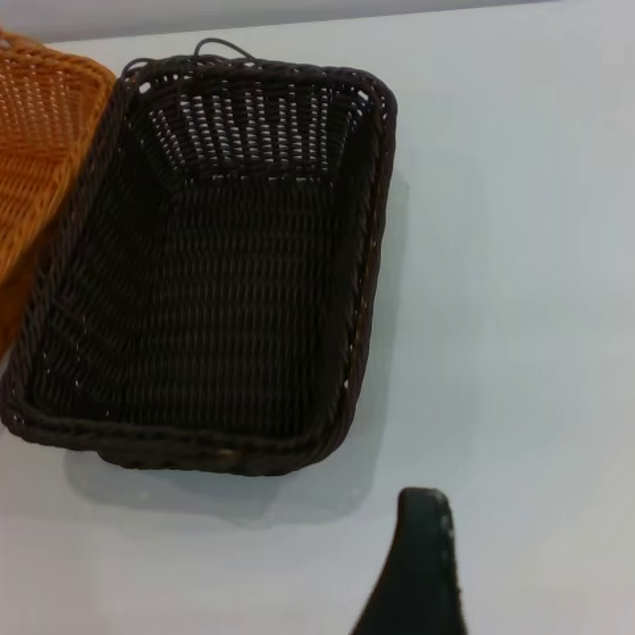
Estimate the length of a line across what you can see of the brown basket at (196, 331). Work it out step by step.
Real size ≈ 20.8 cm
Edges: (56, 241), (373, 288)
Apparent size = sqrt((373 - 56)^2 + (288 - 241)^2) = 320 px
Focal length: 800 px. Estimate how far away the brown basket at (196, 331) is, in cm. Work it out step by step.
Depth = focal length * real size / apparent size = 800 * 20.8 / 320 = 52.0 cm
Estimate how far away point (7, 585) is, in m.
0.49
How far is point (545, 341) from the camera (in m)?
0.54
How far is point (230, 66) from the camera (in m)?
0.59
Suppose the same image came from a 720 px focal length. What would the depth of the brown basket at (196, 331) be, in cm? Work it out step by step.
Depth = focal length * real size / apparent size = 720 * 20.8 / 320 = 46.8 cm
